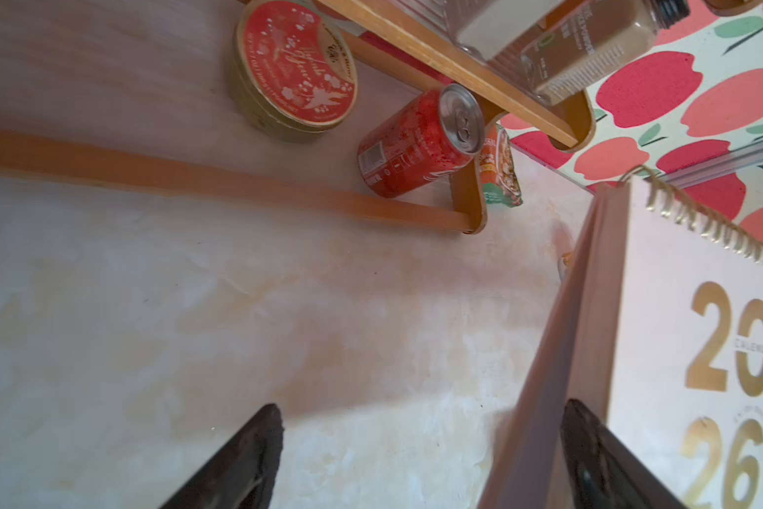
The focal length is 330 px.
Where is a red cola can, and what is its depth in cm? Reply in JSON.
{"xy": [430, 139], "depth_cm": 25.0}
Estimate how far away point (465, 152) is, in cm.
25.9
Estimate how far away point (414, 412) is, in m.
0.302
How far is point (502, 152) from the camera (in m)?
0.476
